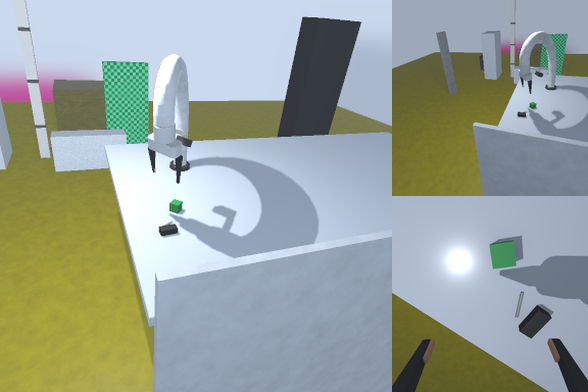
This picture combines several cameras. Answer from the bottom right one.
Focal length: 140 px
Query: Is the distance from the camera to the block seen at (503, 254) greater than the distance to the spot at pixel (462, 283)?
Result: No.
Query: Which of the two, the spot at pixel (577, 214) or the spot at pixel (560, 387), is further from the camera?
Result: The spot at pixel (560, 387).
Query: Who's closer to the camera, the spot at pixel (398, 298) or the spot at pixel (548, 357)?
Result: The spot at pixel (548, 357).
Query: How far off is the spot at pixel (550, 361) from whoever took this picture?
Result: About 29.7 cm.
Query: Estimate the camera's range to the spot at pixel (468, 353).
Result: About 125.0 cm.
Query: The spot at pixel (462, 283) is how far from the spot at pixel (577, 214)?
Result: About 20.0 cm.
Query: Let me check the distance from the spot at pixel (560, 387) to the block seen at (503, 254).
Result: About 33.1 cm.
